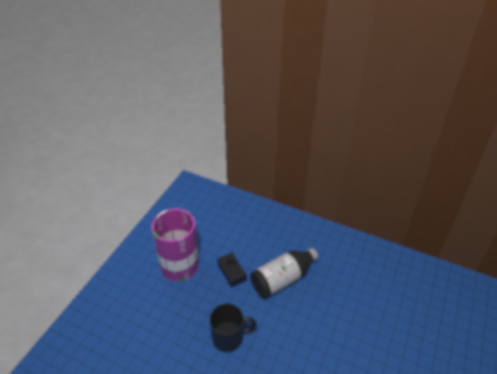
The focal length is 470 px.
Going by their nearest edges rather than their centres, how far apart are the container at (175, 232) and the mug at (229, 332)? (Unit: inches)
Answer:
roughly 5.6 in
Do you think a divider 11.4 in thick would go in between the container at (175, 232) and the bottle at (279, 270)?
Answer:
no
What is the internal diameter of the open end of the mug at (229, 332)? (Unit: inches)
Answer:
roughly 2.7 in
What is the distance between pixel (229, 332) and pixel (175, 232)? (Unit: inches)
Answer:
roughly 10.7 in
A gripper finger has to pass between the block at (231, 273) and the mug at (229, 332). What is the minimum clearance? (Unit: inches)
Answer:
roughly 3.5 in
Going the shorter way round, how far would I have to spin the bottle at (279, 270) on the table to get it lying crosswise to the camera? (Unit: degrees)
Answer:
roughly 33°
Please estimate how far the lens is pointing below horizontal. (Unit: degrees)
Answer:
roughly 45°
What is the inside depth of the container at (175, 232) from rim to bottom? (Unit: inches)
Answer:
roughly 6.0 in
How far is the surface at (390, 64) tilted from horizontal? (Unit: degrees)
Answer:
roughly 90°
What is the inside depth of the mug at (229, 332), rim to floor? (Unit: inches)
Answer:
roughly 2.9 in
